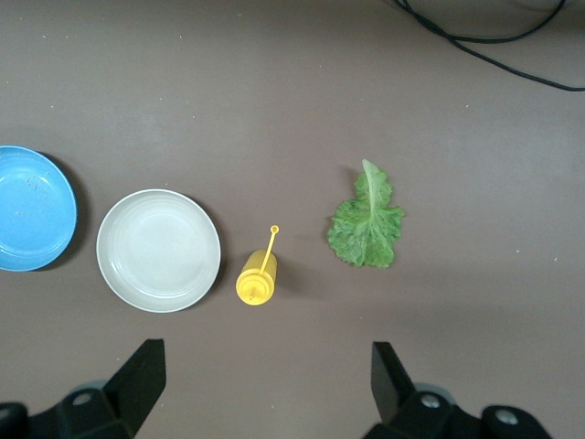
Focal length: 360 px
Q: If the lettuce leaf tows the yellow squeeze bottle at (254, 283) behind it, which way is the pair heading in the image, left or right? Answer in JSON.
A: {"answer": "right"}
Q: Told to pick the object farther left in the photo, which should the robot choose: the yellow squeeze bottle at (254, 283) or the lettuce leaf? Answer in JSON.
A: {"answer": "the yellow squeeze bottle"}
